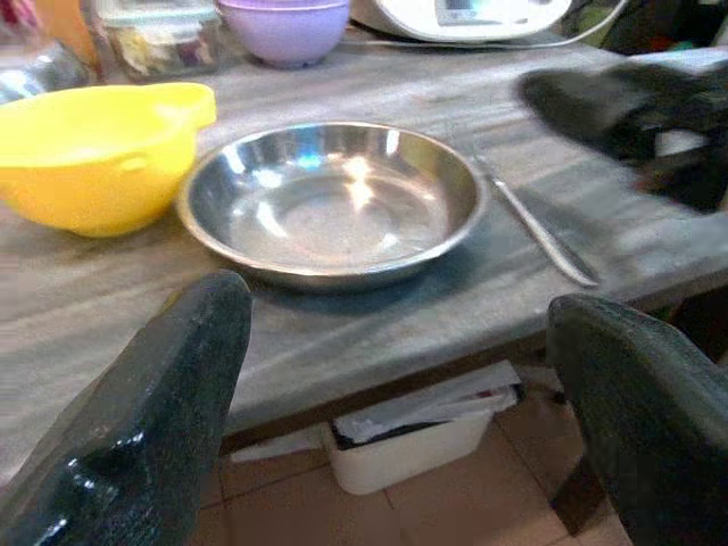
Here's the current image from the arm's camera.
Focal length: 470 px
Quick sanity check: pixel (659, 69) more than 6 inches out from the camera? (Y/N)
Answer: Y.
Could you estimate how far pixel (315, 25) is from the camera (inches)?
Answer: Around 18.1 inches.
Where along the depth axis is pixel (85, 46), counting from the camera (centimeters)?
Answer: Somewhere near 42.8 centimeters.
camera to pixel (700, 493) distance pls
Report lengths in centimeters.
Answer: Maybe 5.9 centimeters.
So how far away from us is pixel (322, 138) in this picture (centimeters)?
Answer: About 29.8 centimeters.
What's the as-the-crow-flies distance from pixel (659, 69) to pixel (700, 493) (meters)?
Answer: Somewhere around 0.200 meters.
